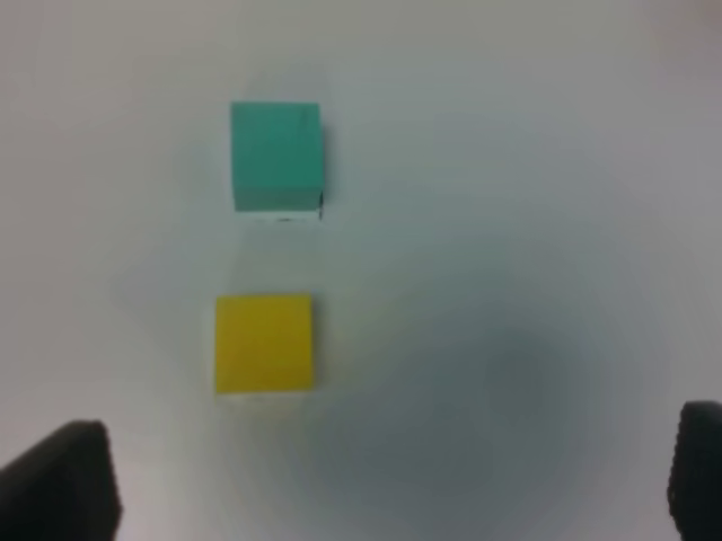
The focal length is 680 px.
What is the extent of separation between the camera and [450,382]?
1.085 feet

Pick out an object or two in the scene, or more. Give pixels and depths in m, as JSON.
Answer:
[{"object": "teal cube", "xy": [275, 153], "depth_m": 0.301}]

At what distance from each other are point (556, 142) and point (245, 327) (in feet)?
0.655

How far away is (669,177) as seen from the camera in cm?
37.3

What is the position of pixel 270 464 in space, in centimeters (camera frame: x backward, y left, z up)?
(-31.0, 4.0, -8.6)

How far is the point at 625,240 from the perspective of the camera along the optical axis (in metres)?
0.361

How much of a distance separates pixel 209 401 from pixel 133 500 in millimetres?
52

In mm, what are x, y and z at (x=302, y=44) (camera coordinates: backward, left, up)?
(-359, 29, 121)

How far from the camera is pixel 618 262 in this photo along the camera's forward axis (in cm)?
35.8

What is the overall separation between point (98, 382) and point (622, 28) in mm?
337

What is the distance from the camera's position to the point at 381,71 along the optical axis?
36.2 centimetres

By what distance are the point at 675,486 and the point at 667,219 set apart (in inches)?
11.00

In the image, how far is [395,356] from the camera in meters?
0.329

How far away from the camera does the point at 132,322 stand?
314 millimetres

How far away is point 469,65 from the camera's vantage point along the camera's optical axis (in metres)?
0.371
